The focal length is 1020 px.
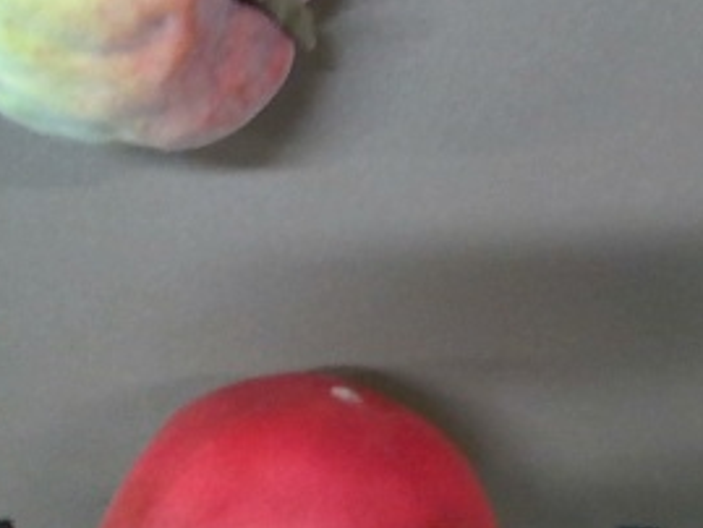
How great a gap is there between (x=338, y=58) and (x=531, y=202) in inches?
2.09

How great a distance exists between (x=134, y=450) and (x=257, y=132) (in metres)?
0.079

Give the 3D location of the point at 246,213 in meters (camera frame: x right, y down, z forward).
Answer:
(-0.023, -0.012, 0.227)

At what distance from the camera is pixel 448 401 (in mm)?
230

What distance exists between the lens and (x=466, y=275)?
8.87 inches

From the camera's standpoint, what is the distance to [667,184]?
8.60 inches

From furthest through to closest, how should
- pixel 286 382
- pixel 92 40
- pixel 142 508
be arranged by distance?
pixel 286 382, pixel 142 508, pixel 92 40

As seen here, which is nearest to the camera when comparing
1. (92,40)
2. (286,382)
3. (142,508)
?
(92,40)

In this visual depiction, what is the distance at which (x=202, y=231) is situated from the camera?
0.751 ft

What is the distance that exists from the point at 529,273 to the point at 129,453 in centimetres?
10.0

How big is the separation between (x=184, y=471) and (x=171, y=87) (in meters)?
0.065

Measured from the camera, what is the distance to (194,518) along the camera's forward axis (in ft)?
0.555

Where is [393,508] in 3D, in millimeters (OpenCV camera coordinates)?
(7, 41, 174)

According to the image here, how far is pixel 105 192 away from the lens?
0.229 metres

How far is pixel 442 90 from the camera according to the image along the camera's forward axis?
0.219 m

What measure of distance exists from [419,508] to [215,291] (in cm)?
7.7

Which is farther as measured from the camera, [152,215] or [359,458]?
[152,215]

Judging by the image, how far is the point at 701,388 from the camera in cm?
22.5

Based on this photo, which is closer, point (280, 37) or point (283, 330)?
point (280, 37)

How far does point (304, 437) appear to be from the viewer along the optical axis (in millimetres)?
177

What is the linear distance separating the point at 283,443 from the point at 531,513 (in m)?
0.081

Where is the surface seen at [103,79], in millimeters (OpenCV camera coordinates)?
(-39, -30, 161)

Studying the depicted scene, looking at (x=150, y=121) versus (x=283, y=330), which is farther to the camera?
(x=283, y=330)
